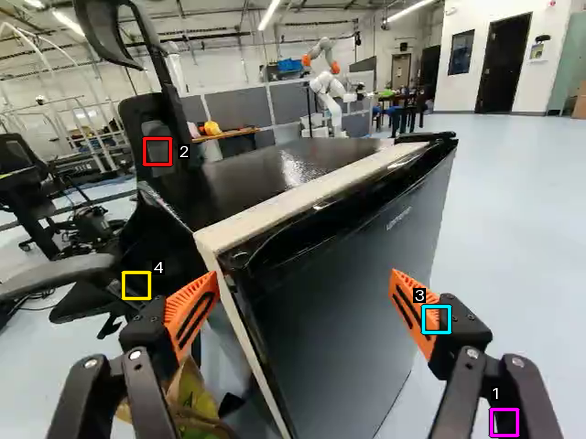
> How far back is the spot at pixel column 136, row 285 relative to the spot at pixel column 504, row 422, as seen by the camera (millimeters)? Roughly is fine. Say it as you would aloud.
four hundred eighty-six millimetres
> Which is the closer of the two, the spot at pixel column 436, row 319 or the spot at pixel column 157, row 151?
the spot at pixel column 436, row 319
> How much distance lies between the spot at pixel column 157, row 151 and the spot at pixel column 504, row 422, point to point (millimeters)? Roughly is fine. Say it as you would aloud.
seven hundred thirty-eight millimetres
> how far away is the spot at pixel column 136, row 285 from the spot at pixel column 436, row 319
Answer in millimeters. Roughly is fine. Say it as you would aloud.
six hundred ninety-five millimetres
